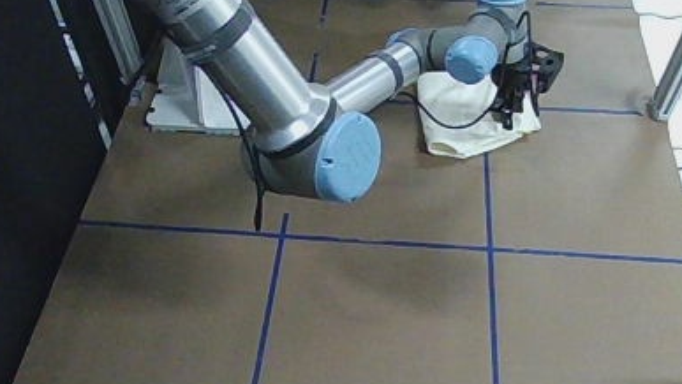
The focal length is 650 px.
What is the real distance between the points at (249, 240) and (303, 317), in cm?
20.3
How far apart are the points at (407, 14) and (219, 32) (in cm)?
107.1
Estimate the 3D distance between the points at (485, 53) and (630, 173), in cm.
48.6
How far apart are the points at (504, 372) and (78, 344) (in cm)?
72.7
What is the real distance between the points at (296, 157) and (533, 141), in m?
0.76
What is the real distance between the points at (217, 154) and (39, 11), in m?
0.41
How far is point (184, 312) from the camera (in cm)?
115.1
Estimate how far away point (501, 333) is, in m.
1.13
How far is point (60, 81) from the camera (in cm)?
124.3
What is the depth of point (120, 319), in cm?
114.6
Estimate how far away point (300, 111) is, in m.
0.78
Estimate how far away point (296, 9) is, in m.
1.66
